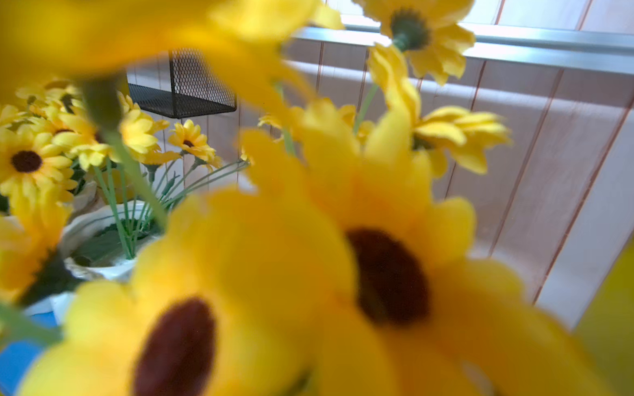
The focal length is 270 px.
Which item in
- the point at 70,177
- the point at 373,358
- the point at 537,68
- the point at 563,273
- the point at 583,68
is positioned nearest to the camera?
the point at 373,358

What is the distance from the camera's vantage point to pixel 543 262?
353 mm

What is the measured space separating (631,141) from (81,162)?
1.613 ft

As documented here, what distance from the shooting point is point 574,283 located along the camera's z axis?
345mm

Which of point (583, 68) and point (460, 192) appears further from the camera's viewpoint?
point (460, 192)

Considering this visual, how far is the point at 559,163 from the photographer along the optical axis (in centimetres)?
31.3

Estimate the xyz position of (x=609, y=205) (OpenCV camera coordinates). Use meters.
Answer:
(0.332, 0.007, 0.305)

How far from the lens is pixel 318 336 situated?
55 mm

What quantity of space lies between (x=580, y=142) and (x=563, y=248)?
123mm

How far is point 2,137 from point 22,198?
1.37 inches

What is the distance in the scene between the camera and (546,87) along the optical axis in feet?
0.973

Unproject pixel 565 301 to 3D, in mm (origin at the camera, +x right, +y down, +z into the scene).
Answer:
(320, 123, 355)

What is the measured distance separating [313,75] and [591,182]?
37.6cm

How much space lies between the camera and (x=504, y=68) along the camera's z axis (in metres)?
0.307

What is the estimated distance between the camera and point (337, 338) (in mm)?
56

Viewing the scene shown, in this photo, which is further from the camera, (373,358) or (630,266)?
(630,266)

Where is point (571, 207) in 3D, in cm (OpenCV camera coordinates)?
(30.3, 1.0, 32.2)

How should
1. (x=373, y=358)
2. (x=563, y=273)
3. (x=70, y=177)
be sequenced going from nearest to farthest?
(x=373, y=358), (x=70, y=177), (x=563, y=273)

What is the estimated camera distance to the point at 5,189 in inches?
5.75

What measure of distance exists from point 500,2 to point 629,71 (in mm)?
138

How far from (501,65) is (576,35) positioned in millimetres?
65

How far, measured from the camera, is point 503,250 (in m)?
0.370

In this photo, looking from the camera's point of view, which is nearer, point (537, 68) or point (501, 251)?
point (537, 68)
